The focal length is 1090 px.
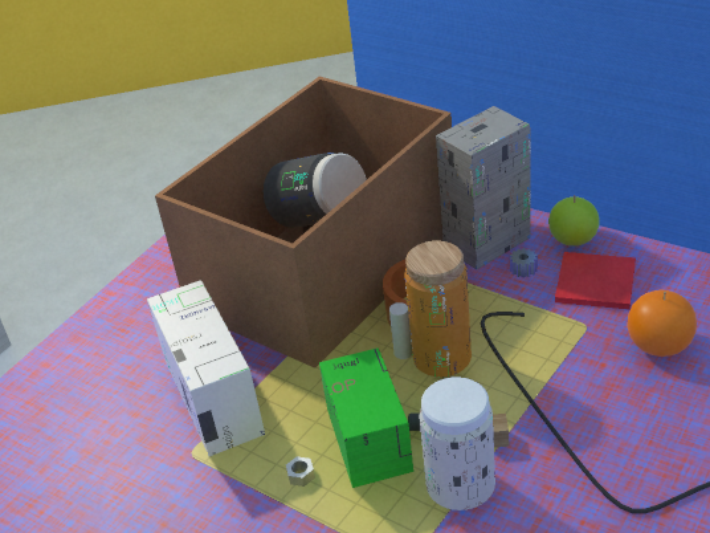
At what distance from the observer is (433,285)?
110.5cm

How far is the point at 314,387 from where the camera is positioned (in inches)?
47.10

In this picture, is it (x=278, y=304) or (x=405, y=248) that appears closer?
(x=278, y=304)

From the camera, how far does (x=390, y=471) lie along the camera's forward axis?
107.6 cm

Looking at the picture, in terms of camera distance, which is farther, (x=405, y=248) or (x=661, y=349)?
(x=405, y=248)

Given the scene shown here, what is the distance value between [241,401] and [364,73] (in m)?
0.821

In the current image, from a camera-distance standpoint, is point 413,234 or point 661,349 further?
point 413,234

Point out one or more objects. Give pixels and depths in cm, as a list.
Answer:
- tile (595, 280): 127.5 cm
- jar (439, 308): 111.8 cm
- box (367, 418): 105.2 cm
- gear (523, 263): 129.8 cm

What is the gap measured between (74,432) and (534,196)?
0.862 meters

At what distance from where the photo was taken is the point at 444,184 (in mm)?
1299

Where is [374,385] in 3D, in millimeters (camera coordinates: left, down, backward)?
(-19, 119, -1087)

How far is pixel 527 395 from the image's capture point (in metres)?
1.145

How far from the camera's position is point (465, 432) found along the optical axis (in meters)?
0.973

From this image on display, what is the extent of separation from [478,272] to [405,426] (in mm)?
332

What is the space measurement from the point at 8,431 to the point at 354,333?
1.300 ft

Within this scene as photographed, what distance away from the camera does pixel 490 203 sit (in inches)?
50.57

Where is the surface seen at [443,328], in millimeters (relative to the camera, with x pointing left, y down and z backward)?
(-92, 65, -1135)

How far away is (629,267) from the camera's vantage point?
1.287 metres
